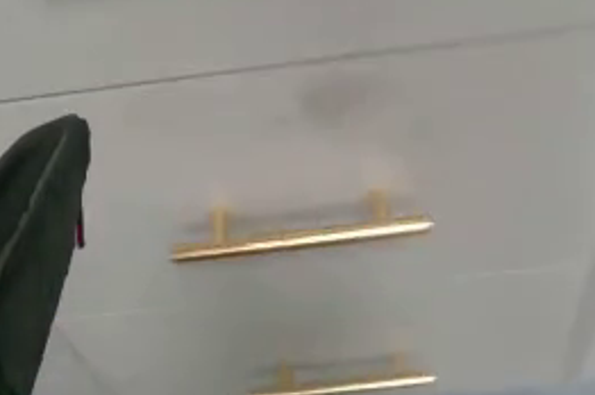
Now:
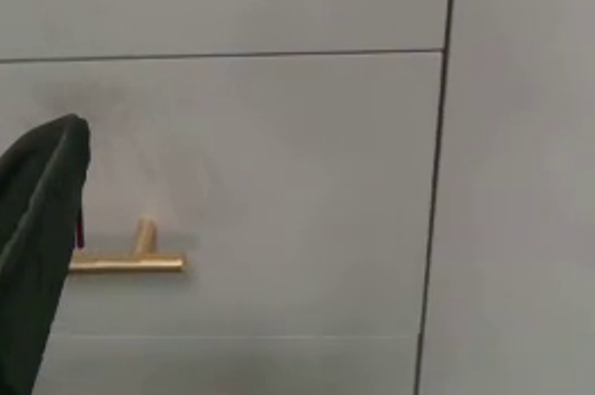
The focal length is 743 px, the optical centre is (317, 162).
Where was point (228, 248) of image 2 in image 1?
[438, 206]
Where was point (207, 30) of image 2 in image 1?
[460, 23]
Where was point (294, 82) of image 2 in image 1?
[527, 58]
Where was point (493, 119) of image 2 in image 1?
out of view
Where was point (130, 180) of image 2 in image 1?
[364, 158]
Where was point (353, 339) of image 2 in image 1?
[534, 271]
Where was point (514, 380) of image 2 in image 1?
out of view
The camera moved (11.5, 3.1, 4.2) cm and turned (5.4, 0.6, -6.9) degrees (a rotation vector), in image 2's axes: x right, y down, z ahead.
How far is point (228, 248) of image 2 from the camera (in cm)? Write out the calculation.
Same point in image 1: (438, 206)
Lens distortion: small
Without the rotation = (438, 206) rotated by (-5.4, -0.6, 6.9) degrees = (421, 291)
Parallax in x = 421 - 228 = 193 px
Pixels from centre = 421 - 317 = 104 px
Depth = (focal length * move right - pixels from centre * move ahead) / parallax = (743 * 11.5 - 104 * 4.2) / 193 = (8544.5 - 436.8) / 193 = 8107.7 / 193 = 42.0 cm
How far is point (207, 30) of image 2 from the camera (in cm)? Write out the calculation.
Same point in image 1: (460, 23)
Lens distortion: small
Without the rotation = (460, 23) rotated by (-5.4, -0.6, 6.9) degrees = (462, 112)
Parallax in x = 462 - 207 = 255 px
Pixels from centre = 462 - 317 = 145 px
Depth = (focal length * move right - pixels from centre * move ahead) / parallax = (743 * 11.5 - 145 * 4.2) / 255 = (8544.5 - 609) / 255 = 7935.5 / 255 = 31.1 cm
